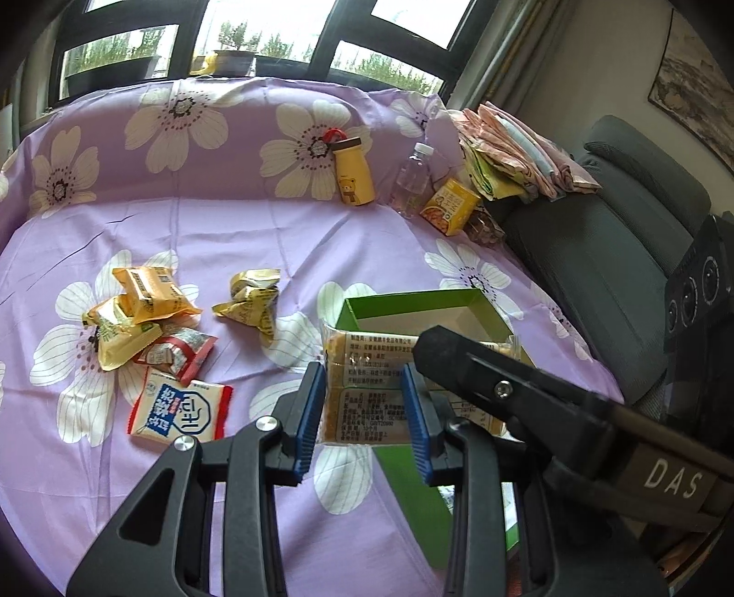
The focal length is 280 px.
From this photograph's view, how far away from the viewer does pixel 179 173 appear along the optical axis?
0.407 metres

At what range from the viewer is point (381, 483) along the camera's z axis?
218mm

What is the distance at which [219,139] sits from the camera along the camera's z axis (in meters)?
0.413

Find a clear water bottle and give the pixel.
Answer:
(413,179)

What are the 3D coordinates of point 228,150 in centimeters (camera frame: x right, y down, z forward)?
(-26.3, -28.4, 43.3)

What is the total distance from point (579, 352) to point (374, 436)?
0.615m

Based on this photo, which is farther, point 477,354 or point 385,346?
point 385,346

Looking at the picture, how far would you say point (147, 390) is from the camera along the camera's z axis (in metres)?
0.191

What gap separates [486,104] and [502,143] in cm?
26.5

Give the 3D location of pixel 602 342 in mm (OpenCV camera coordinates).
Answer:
(603, 108, 532)

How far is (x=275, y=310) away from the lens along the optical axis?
30.9 centimetres

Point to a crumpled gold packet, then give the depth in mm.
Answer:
[253,299], 260 mm

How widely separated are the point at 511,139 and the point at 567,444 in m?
0.810

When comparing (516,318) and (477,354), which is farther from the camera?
(516,318)

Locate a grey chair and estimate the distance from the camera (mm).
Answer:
(597, 257), 574 mm

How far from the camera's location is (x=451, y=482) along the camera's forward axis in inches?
2.45

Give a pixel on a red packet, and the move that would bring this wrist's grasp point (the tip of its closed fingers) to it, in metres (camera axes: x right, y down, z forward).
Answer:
(184,349), offset (-0.175, 0.012, 0.095)

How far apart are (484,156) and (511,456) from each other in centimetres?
74.7

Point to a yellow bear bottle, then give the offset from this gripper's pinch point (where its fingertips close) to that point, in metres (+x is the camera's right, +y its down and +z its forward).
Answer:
[353, 175], offset (-0.027, -0.284, 0.392)

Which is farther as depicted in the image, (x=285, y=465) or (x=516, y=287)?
(x=516, y=287)

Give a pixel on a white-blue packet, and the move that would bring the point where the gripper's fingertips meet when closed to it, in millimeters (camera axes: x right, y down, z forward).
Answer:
(179, 409), offset (-165, 61, 64)

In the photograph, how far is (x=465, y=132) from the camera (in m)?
0.637

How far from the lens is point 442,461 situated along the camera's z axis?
65 millimetres
